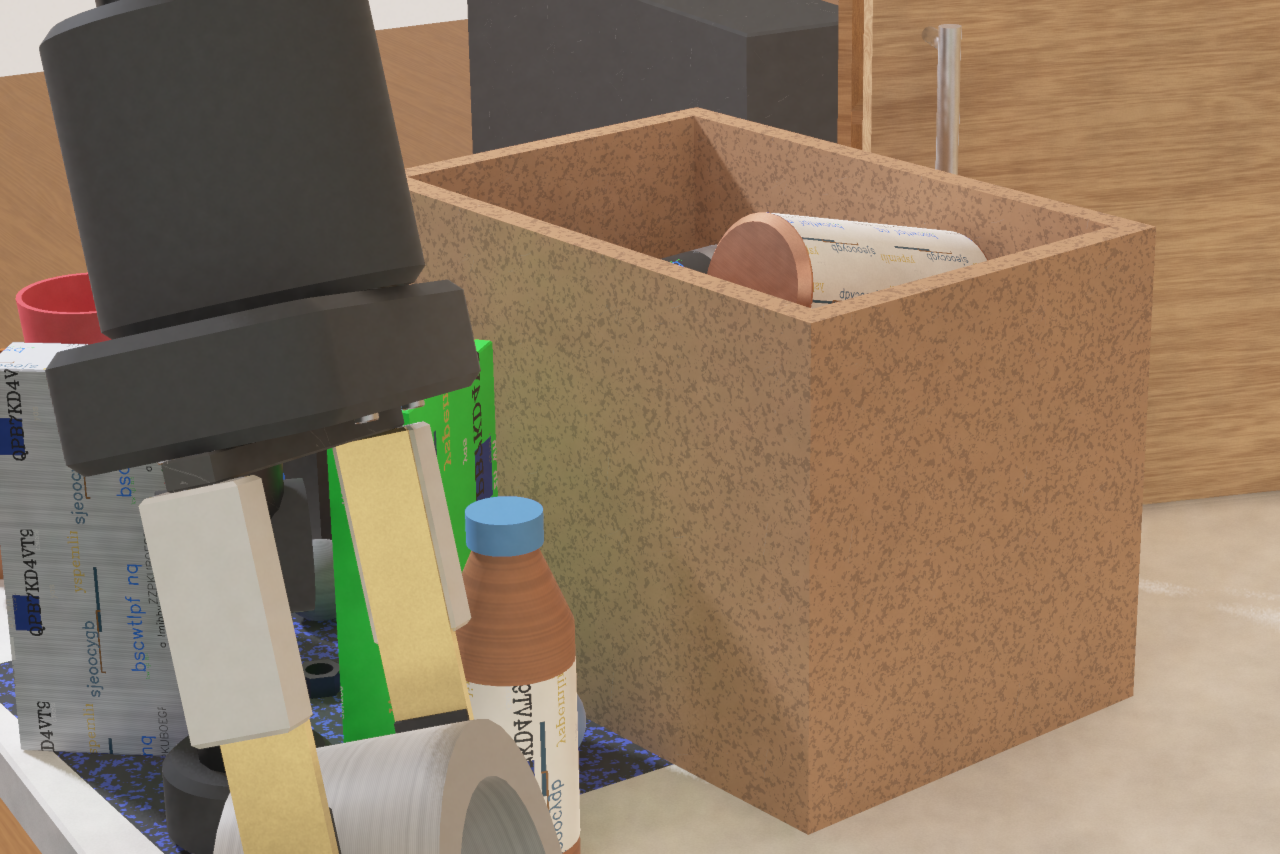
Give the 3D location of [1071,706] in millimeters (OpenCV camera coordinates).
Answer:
(191, 124, 1239)

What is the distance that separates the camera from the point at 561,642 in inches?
42.41

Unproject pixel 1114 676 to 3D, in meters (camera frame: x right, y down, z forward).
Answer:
(0.212, 0.112, 1.253)

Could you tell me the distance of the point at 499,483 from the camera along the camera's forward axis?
1264mm

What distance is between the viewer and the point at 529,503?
1.081 metres

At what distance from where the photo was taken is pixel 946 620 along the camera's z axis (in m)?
1.169

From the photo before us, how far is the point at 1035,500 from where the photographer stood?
1.186 meters

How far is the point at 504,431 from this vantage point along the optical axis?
1252 mm

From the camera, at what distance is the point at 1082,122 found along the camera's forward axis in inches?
55.14

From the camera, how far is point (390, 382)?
55.5 cm

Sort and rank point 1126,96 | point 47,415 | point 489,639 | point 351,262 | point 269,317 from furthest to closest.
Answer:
1. point 1126,96
2. point 47,415
3. point 489,639
4. point 351,262
5. point 269,317

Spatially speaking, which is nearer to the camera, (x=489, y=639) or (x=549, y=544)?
(x=489, y=639)

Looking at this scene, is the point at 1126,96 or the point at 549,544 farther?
the point at 1126,96

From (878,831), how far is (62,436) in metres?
0.674

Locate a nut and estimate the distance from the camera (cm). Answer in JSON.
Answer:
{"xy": [322, 678], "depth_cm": 127.4}

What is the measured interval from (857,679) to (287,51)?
0.639m

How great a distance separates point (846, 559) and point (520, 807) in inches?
20.67

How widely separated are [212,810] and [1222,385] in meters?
0.616
